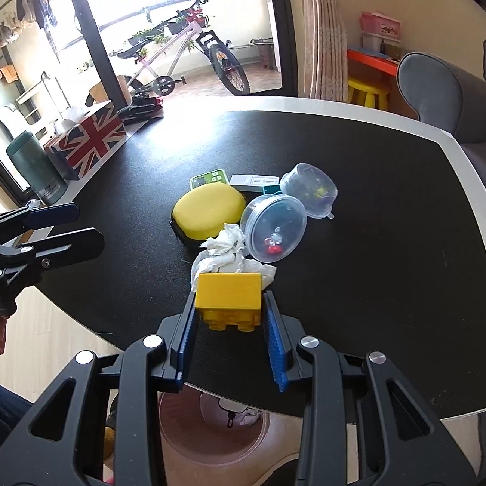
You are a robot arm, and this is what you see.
**Pushing it toward the image centre, which direction does the Union Jack tissue box near x=97, y=137 go: right or left?**
right

**In a depth visualization where nearer surfaces are drawn brighter, which would appear darker, the yellow toy brick near x=228, y=299 or the white tissue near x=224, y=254?**
the white tissue

**If the white tissue gets picked up only if it is not farther from the camera than the yellow toy brick near x=228, y=299, does the white tissue get picked up?**
no

